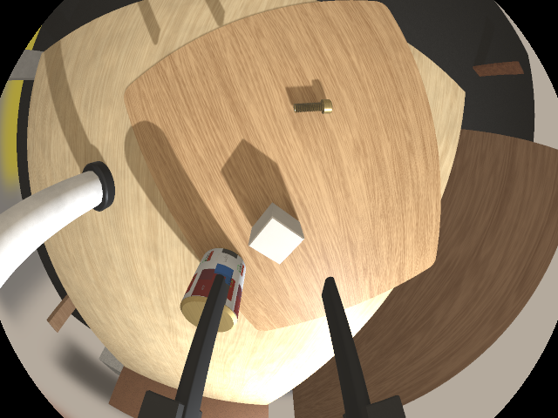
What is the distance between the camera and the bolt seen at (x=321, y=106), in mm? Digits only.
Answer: 195
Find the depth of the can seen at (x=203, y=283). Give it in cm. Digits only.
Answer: 20
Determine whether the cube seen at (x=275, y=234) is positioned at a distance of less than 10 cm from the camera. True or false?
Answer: False.
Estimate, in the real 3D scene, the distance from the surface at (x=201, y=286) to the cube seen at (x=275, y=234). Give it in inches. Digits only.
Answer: 4
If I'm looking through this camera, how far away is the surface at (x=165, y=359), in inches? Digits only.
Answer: 19
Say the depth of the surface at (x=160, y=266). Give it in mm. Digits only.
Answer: 294
